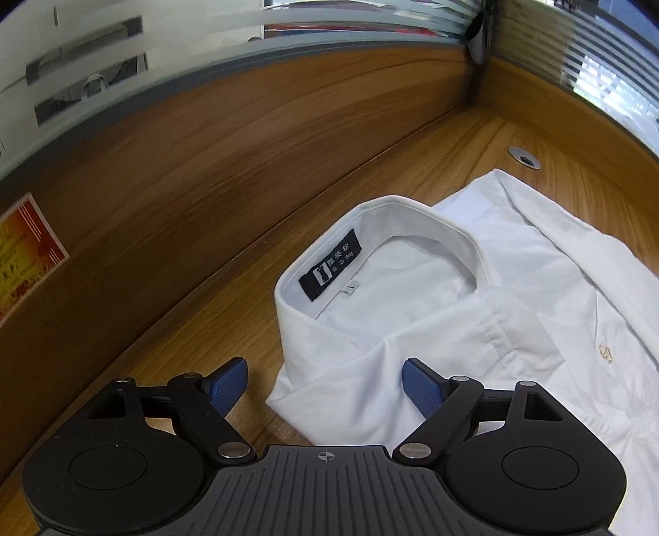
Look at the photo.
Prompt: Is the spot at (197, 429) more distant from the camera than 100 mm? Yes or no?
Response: No

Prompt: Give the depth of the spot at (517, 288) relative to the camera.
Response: About 210 mm

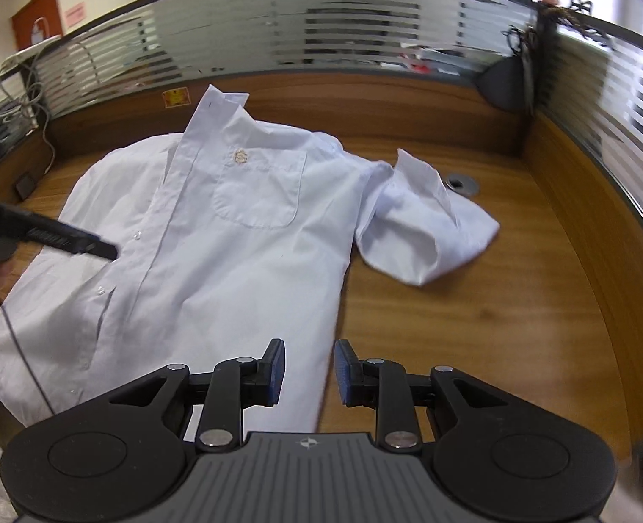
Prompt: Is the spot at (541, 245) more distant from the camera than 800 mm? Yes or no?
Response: No

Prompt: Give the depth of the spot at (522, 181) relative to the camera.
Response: About 477 mm

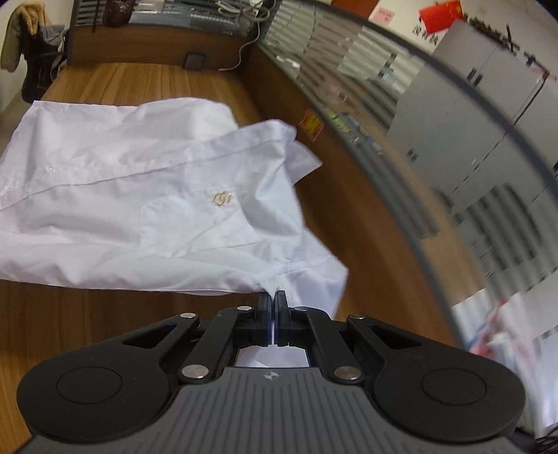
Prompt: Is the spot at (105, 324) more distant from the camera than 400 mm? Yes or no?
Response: No

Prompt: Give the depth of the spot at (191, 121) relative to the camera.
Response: About 247 mm

